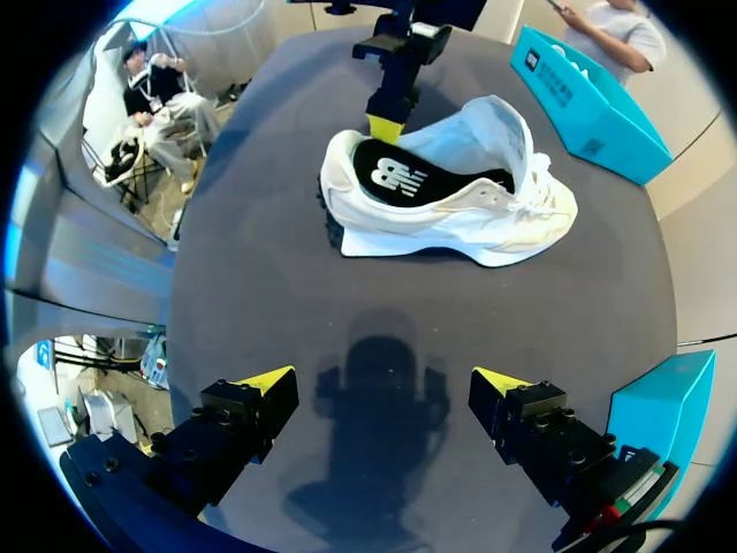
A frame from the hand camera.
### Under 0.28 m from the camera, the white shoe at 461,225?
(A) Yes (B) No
A

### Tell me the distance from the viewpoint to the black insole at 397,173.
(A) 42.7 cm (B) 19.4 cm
B

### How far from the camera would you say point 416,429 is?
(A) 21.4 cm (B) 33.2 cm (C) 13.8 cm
A

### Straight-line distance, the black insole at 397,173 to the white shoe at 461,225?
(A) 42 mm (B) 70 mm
B

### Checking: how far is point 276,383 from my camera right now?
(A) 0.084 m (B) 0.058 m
A

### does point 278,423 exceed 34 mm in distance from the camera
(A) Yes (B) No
A

